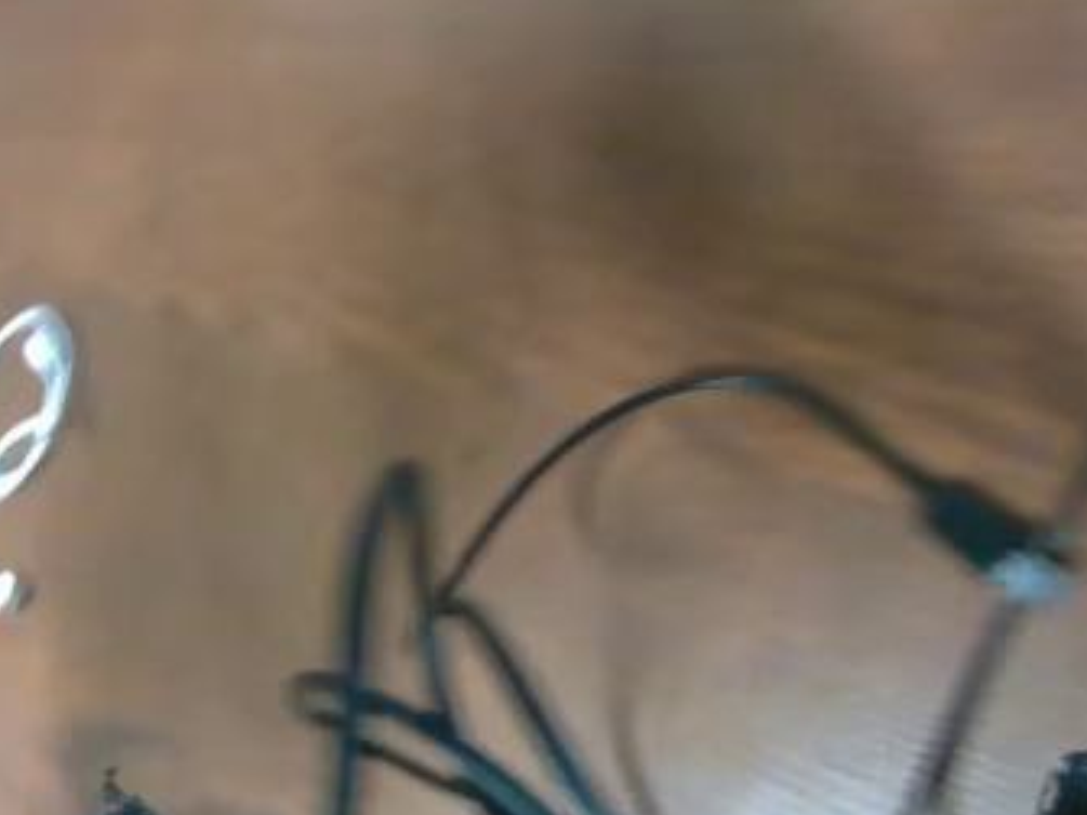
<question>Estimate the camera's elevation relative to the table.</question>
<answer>299 mm</answer>
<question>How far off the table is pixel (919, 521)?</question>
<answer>0 mm</answer>
